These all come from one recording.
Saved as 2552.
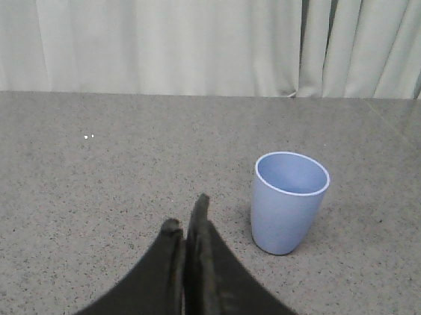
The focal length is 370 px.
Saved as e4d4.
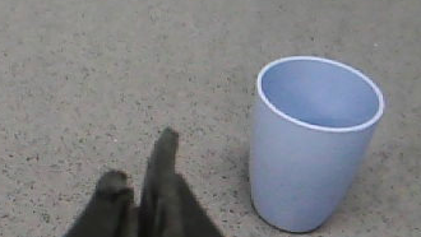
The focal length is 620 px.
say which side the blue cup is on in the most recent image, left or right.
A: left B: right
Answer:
B
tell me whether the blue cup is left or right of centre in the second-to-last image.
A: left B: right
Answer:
B
